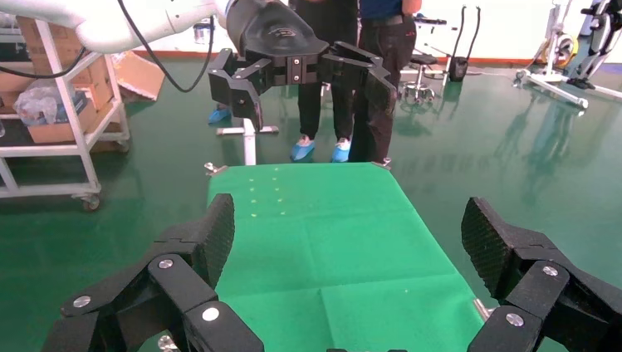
Can you tell how far the spot at 553,187 is from the camera? In m, please. Just the number. 2.58
What distance is the spot at 546,143 from the camera at? In m, please. Just the number. 3.15
From the camera's point of view, is the spot at 602,242 more than 1 metre away? Answer yes or no. Yes
Estimate how far the spot at 388,202 lies from the spot at 602,242 in the physical scene. In m, please. Just the number. 1.88
Is the spot at 50,293 or the spot at 388,202 the nearer one? spot at 388,202
Along the viewing direction, how far away is the spot at 222,132? In m, please. Just the number. 2.88
Estimate the distance between the camera and the spot at 116,120. In m, please. Just the number. 2.49
